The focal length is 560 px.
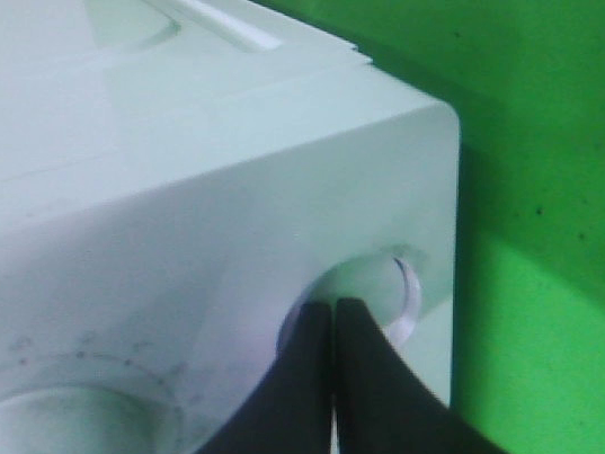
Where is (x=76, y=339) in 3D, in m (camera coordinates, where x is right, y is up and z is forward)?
(-0.036, -0.018, 0.093)

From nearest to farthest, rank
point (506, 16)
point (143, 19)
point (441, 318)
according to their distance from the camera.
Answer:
point (506, 16) < point (441, 318) < point (143, 19)

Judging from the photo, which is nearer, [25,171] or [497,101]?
[25,171]

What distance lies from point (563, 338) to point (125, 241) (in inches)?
3.78

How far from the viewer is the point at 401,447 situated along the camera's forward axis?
7.0 cm

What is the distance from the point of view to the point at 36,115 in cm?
11.3

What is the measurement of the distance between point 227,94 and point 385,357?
6.4cm

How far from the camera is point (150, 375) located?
103mm

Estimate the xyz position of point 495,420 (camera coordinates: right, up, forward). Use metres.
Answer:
(0.054, -0.054, 0.161)

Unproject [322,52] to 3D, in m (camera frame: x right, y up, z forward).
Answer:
(0.005, 0.044, 0.141)

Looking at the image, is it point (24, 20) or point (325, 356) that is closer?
point (325, 356)

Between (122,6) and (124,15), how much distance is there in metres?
0.013

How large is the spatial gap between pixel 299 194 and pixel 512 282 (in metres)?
0.066

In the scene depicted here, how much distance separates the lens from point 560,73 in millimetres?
106

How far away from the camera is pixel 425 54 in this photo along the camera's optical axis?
0.142 metres

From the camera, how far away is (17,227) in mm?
83

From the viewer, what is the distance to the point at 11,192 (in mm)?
90

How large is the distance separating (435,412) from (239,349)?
1.68 inches

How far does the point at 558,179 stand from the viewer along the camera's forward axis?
0.375ft

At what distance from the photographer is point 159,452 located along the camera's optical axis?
11.0 cm

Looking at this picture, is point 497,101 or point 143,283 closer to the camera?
point 143,283

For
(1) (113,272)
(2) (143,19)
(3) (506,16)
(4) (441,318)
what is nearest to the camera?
(1) (113,272)
